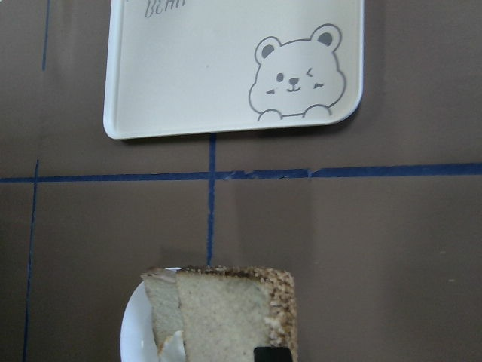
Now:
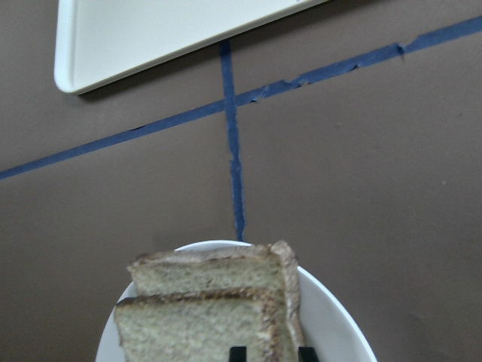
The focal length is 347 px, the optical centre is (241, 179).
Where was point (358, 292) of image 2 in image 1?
hidden
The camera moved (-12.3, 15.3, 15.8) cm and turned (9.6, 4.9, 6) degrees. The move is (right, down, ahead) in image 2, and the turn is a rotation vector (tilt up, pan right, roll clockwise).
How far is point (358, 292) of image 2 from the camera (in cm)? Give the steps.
Match in image 1: hidden, so can't triangulate
Estimated depth: about 21.9 cm
